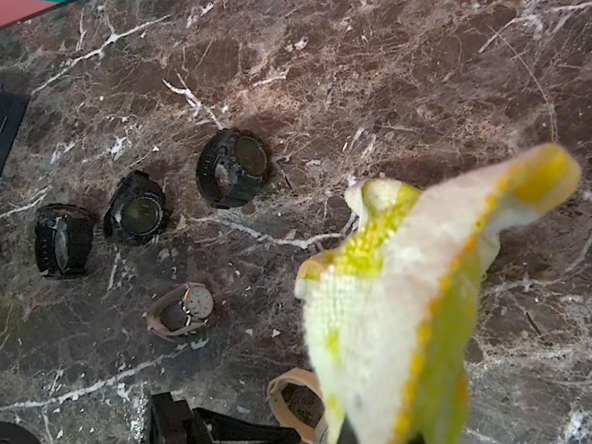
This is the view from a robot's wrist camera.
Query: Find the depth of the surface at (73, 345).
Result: approx. 0.54 m
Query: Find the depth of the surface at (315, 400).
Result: approx. 0.38 m
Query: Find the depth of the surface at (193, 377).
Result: approx. 0.45 m
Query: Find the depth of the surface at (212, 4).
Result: approx. 0.54 m
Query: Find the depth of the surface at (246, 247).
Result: approx. 0.45 m
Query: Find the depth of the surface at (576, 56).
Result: approx. 0.31 m
